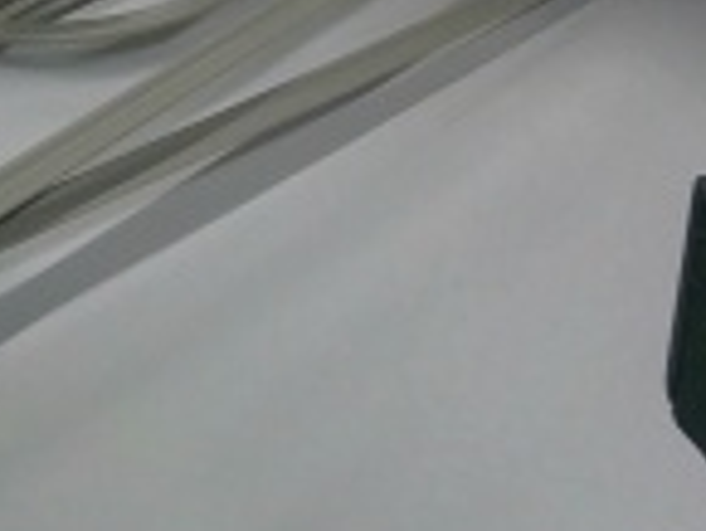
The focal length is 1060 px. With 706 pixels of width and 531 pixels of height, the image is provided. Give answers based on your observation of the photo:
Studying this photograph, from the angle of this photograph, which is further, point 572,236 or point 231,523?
point 572,236

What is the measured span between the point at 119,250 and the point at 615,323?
0.119 m

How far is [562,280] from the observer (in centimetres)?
26.9

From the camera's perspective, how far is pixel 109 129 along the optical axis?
271mm

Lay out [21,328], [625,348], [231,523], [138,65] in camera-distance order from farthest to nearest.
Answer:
[138,65] → [625,348] → [21,328] → [231,523]

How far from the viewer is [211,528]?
0.687ft

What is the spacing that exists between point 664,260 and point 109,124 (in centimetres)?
14.6

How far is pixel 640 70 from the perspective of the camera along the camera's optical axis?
33.5cm

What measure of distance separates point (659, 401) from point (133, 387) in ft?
0.381

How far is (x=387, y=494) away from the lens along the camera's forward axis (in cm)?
22.1

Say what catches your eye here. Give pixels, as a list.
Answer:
- hangers (182, 75)

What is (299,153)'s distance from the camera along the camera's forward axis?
28.7 cm

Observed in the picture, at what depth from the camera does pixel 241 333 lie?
24.3cm

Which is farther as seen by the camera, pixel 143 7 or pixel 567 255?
pixel 143 7

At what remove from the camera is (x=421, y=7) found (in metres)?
0.341

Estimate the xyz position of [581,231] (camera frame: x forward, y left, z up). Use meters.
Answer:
(0.282, -0.058, 0.009)

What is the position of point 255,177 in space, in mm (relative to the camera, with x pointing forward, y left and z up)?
(279, 26, 23)

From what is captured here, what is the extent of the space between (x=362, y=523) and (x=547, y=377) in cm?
5.9
